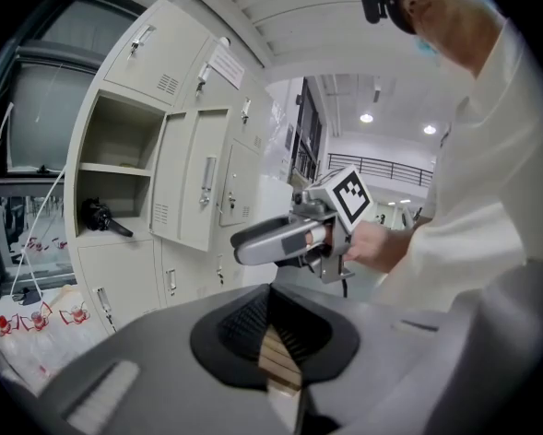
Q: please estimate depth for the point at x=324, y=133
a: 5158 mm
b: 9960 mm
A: a
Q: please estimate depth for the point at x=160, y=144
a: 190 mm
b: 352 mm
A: b
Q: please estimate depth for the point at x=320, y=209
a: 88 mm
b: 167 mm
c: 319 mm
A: b
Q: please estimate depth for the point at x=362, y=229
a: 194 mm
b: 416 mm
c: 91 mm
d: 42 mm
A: a
